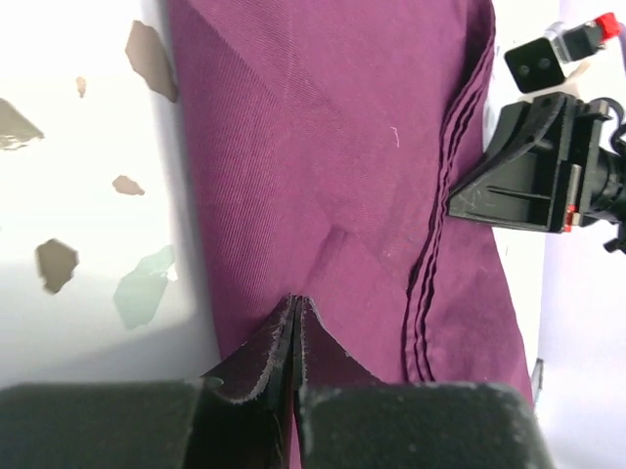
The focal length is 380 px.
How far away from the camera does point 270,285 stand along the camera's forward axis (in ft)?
0.419

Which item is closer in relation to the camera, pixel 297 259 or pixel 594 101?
pixel 297 259

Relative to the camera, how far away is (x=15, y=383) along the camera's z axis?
0.085 meters

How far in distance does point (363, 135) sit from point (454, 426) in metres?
0.160

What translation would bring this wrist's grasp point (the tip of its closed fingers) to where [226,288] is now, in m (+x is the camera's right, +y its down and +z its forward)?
(-0.021, -0.008, -0.028)

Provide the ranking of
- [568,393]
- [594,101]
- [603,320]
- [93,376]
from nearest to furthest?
[93,376] → [594,101] → [603,320] → [568,393]

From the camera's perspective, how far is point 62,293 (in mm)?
90

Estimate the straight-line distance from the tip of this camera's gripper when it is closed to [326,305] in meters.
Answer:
0.021

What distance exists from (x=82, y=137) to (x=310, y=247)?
0.089 meters

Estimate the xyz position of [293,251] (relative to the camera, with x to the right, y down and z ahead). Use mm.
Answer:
(-9, 5, 142)

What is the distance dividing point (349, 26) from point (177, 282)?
0.128 m

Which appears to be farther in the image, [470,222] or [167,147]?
[470,222]

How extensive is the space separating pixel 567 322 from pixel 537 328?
7.6 centimetres

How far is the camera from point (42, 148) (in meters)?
0.085

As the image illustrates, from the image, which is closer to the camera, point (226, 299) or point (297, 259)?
point (226, 299)

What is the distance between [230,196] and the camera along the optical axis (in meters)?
0.114

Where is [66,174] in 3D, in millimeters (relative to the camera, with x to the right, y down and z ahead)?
(-60, -15, 89)

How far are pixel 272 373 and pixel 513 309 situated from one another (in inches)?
10.96

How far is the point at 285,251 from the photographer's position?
13.6 centimetres

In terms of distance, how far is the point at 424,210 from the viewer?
235mm

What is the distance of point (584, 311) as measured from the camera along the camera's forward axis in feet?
2.387

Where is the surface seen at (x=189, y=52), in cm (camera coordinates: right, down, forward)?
(-3.6, -5.1, 10.3)

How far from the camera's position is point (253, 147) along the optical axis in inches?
4.61

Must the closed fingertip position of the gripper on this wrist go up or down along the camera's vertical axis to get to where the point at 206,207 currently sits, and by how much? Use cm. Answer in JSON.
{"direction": "up", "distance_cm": 3.3}

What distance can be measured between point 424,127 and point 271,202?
0.137 m

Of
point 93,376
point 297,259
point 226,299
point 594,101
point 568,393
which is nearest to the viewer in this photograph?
point 93,376

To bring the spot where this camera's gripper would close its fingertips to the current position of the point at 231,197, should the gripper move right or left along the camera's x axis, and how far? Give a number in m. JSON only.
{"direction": "left", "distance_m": 0.018}
